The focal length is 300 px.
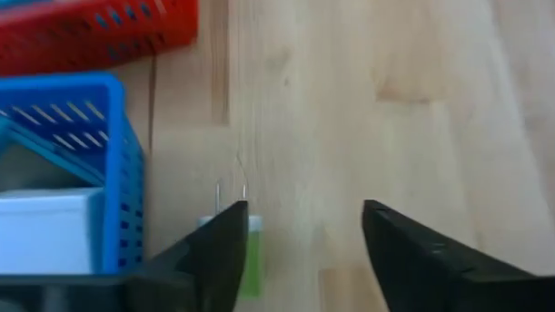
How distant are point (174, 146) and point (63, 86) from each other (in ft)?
0.207

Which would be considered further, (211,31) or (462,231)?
(211,31)

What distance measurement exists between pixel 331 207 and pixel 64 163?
5.08 inches

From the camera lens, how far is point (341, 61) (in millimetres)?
188

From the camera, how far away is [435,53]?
19.3 centimetres

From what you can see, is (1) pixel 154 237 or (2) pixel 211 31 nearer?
(1) pixel 154 237

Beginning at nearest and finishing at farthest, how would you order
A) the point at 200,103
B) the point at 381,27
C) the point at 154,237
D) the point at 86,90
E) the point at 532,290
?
the point at 532,290 < the point at 86,90 < the point at 154,237 < the point at 200,103 < the point at 381,27

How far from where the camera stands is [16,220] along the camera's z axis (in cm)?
9.7

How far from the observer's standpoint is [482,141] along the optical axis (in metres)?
0.176

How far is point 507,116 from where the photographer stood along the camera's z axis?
0.595ft

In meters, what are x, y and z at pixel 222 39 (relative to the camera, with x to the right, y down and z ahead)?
(-0.035, -0.075, 0.189)

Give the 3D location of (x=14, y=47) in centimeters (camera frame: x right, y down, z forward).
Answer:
(-12.6, -5.2, 14.2)

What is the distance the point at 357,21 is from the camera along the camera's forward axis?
0.649ft

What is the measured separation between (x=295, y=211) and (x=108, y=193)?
0.300 feet

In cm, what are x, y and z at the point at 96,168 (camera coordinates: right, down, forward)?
(-9.8, 0.7, 15.9)

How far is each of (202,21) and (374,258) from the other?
0.175 m

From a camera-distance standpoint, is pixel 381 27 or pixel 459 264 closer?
pixel 459 264

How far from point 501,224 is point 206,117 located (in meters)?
0.179

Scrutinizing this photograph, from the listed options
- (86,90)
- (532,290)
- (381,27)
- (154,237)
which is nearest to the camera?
(532,290)

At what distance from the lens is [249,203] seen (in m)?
0.160

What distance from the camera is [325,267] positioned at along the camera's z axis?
0.152m

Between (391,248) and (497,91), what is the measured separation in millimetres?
165

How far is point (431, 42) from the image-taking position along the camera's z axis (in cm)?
19.5
